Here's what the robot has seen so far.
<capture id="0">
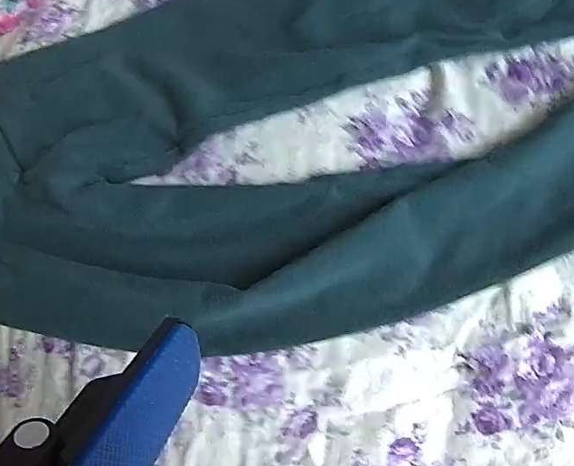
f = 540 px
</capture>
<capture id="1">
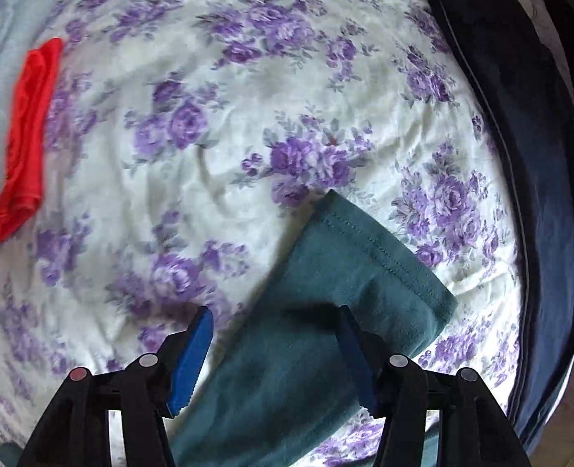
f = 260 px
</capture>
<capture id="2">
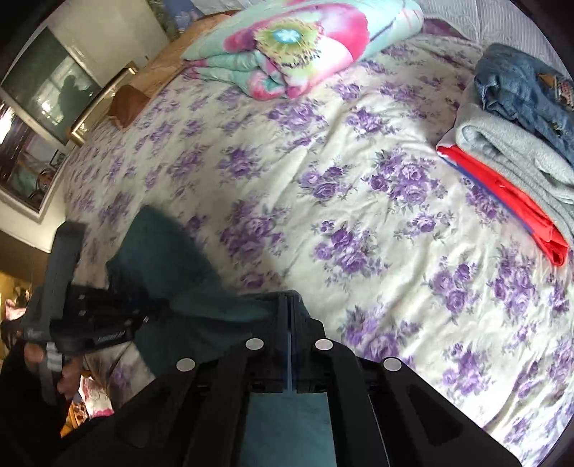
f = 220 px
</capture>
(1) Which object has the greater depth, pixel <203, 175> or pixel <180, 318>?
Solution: Pixel <203, 175>.
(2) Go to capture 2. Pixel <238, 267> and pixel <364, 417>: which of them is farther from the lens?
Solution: Pixel <238, 267>.
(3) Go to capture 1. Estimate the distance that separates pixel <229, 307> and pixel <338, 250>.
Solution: 6.9 centimetres.
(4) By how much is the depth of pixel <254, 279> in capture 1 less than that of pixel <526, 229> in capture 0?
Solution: 13.8 centimetres.
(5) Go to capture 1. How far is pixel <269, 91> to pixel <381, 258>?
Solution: 11.9 centimetres.
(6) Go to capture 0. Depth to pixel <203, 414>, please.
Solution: 31.7 centimetres.
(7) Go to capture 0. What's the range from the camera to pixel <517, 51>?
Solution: 31.4 centimetres.
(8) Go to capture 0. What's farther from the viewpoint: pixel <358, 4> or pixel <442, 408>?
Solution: Pixel <358, 4>.
